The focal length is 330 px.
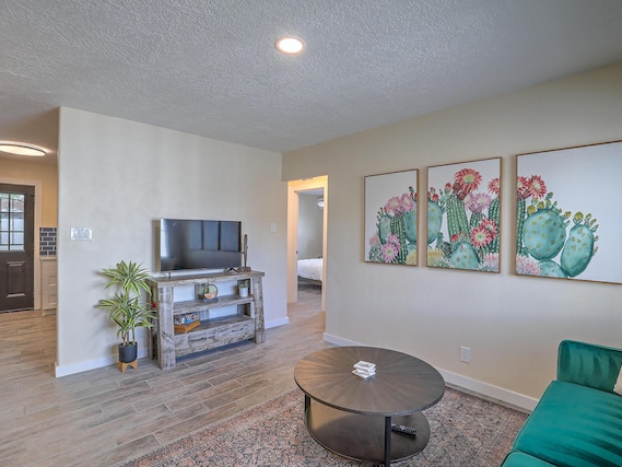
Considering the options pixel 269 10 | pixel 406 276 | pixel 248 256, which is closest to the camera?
pixel 269 10

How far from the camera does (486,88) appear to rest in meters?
2.59

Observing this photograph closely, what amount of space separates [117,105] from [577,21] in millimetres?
3363

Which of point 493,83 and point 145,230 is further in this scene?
point 145,230

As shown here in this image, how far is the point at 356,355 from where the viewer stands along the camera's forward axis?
94.8 inches

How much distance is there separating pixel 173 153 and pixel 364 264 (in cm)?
250

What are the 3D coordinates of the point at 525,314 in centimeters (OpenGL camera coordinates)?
(164, -62, -259)

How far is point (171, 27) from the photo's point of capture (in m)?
1.80

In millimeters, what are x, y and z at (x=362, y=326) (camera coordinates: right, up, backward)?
(569, -1042, -3710)

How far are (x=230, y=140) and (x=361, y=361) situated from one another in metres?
3.05

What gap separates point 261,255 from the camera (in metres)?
4.57

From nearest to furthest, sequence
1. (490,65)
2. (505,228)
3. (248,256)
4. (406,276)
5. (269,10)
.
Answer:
(269,10)
(490,65)
(505,228)
(406,276)
(248,256)

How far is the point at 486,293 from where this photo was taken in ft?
9.14

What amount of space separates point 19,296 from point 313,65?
240 inches

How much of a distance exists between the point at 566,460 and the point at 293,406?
5.61 feet

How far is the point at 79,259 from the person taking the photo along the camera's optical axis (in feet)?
10.2

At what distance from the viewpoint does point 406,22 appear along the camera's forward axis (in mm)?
1774

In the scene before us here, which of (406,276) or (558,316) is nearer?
(558,316)

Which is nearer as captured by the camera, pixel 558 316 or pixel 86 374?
pixel 558 316

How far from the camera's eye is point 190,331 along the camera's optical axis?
3419 millimetres

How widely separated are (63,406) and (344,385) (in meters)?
2.19

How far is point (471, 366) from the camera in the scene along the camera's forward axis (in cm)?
287

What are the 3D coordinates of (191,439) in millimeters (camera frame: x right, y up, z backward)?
(-772, -1327, -2104)
